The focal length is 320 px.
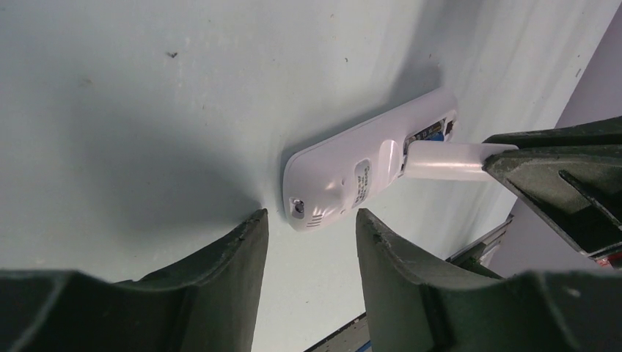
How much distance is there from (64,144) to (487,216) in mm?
584

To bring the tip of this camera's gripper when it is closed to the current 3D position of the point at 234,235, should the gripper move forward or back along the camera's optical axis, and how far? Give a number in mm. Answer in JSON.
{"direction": "back", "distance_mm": 41}

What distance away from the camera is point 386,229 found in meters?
0.12

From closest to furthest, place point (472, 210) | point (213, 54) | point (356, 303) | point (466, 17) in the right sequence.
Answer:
point (213, 54) → point (466, 17) → point (356, 303) → point (472, 210)

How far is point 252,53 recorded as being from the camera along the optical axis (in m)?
0.11

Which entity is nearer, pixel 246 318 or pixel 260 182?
pixel 246 318

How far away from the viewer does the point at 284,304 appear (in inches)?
7.89

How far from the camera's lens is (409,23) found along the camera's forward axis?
16.7 cm

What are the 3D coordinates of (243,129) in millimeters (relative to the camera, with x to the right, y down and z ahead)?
(-27, -18, 123)

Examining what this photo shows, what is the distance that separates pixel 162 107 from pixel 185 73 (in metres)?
0.01

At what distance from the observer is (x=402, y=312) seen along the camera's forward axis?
0.07 meters

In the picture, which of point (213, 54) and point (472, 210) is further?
point (472, 210)

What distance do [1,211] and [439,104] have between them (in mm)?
205

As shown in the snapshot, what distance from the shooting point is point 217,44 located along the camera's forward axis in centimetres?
10.2

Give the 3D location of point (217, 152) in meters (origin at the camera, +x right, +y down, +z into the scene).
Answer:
(-0.036, -0.009, 0.119)

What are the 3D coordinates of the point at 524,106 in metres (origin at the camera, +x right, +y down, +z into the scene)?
(0.270, -0.089, 0.400)

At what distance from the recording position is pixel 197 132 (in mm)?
111

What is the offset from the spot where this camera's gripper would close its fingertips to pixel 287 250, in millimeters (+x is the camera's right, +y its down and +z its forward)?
(-13, 22, 28)

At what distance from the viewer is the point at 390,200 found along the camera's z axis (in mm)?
243

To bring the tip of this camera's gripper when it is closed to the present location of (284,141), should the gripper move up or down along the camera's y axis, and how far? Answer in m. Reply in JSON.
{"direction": "up", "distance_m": 0.034}

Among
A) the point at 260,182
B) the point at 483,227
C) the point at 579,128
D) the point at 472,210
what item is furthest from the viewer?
the point at 483,227

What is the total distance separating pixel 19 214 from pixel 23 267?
18 millimetres

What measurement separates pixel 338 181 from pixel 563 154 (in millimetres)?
116

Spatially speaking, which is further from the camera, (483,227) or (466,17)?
(483,227)

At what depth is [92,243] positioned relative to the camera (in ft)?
0.33

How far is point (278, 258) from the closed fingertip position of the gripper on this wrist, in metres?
0.04
